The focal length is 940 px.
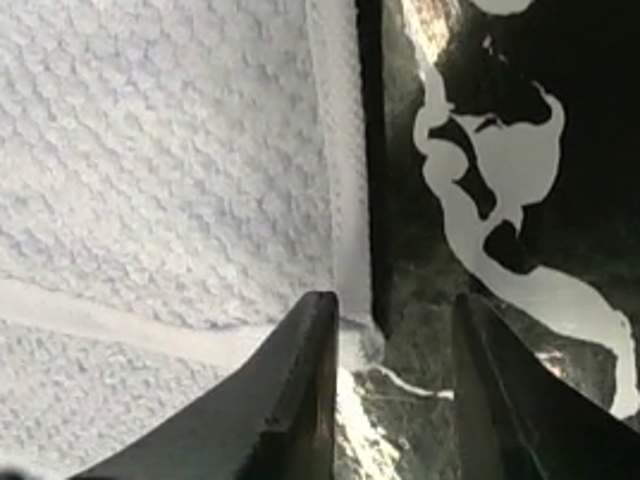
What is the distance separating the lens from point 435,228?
146 millimetres

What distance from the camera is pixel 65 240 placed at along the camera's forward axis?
17.2 centimetres

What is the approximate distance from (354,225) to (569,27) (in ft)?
0.16

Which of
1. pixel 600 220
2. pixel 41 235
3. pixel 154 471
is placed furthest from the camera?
pixel 41 235

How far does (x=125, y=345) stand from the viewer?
0.19 m

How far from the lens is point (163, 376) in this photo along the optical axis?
0.619 feet

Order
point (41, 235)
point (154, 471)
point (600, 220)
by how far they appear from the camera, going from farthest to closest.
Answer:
point (41, 235), point (600, 220), point (154, 471)

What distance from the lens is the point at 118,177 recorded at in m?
0.16

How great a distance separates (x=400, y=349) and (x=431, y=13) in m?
0.06

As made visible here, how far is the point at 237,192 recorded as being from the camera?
0.15 meters

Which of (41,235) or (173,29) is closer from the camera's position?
(173,29)

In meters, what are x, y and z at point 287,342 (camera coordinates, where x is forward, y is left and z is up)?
(0.123, 0.004, -0.013)

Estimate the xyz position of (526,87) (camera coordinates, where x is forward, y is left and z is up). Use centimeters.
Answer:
(12.6, -2.8, 2.1)

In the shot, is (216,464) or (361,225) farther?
(361,225)

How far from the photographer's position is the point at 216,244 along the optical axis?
0.522 ft

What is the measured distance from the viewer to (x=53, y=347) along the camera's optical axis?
195 mm

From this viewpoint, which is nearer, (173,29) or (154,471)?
(154,471)

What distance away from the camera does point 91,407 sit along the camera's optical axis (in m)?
0.20

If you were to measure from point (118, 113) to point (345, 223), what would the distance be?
4.0 cm

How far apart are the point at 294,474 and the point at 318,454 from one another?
2.4 centimetres

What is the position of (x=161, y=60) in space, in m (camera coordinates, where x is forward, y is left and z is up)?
(0.142, 0.024, 0.027)

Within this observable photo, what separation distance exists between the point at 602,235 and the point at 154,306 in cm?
8.3

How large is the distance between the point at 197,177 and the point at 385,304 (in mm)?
38
